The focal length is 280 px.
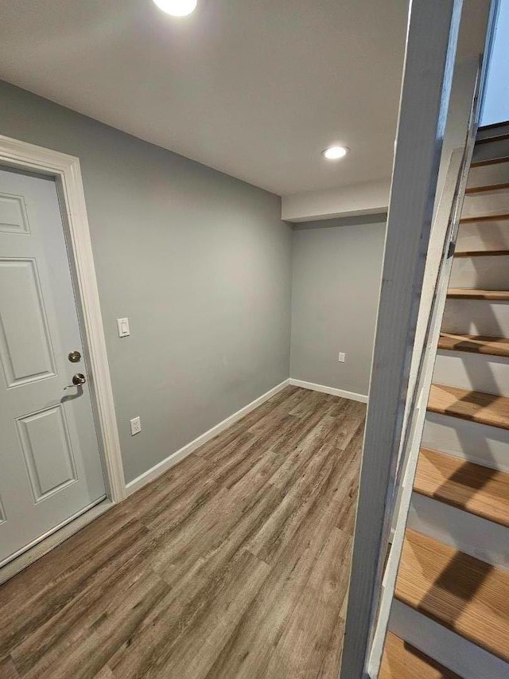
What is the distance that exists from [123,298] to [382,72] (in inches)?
68.4

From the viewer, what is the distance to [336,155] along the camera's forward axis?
198 centimetres

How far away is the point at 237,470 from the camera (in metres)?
2.18

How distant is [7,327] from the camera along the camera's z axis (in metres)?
1.37

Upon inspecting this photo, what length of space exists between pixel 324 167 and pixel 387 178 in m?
0.69

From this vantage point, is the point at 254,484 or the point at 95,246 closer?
the point at 95,246

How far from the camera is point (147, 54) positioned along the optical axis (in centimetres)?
107

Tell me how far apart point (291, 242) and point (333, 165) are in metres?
1.29

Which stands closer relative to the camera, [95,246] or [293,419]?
[95,246]

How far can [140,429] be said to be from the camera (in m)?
1.97

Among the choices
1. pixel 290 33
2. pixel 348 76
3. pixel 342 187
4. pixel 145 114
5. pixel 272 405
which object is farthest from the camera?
pixel 272 405

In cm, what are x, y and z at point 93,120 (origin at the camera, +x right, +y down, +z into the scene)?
(-88, -119, 151)

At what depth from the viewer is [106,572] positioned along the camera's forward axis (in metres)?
1.44

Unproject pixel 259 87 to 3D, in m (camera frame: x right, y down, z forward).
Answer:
(0.02, -1.14, 1.25)

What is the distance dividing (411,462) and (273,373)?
99.5 inches

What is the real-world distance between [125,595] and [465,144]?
2.67 metres

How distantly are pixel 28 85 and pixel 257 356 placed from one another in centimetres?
254

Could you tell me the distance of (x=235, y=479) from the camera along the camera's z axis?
2094 mm

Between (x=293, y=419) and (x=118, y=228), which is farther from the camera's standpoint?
(x=293, y=419)

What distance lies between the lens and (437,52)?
34cm

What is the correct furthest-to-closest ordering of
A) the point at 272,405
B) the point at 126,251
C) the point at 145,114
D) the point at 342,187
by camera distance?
the point at 272,405 → the point at 342,187 → the point at 126,251 → the point at 145,114

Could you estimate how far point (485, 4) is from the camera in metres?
1.00

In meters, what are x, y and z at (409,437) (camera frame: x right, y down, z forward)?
(0.52, 0.33, 0.92)
